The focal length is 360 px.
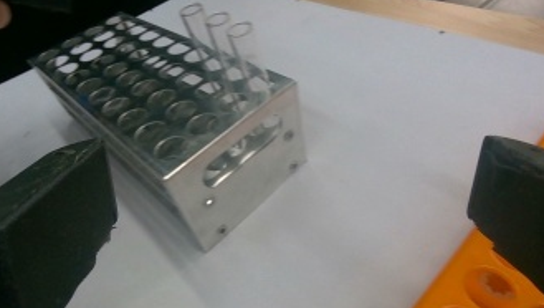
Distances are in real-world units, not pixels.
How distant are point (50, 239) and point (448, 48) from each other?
36.9 cm

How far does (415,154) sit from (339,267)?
0.104 metres

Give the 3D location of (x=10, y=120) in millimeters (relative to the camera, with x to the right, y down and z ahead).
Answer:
(-289, -37, 390)

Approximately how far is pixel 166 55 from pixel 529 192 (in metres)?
0.257

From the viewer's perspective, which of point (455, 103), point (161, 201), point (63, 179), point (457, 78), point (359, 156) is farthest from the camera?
point (457, 78)

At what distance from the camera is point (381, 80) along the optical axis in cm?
33.0

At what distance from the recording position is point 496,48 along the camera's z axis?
0.331 m

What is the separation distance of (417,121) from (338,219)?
0.111 m

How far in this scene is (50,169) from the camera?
0.214 feet

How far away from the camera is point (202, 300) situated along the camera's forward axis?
0.693 ft

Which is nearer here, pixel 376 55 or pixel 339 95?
pixel 339 95

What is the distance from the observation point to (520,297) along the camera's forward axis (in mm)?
139

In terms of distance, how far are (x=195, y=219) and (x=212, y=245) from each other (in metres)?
0.031

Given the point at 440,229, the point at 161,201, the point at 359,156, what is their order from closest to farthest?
1. the point at 440,229
2. the point at 161,201
3. the point at 359,156

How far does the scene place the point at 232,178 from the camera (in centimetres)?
22.0

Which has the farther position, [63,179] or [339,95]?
[339,95]

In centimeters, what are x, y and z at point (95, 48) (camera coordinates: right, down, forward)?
(-15.4, -9.1, 30.9)

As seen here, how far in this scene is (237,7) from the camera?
0.501 m

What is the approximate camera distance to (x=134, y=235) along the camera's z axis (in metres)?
0.253

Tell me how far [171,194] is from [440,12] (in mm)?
403

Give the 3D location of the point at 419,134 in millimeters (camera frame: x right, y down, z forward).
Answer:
(111, -14, 274)

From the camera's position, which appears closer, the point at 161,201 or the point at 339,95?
the point at 161,201

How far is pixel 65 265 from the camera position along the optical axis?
2.60 inches
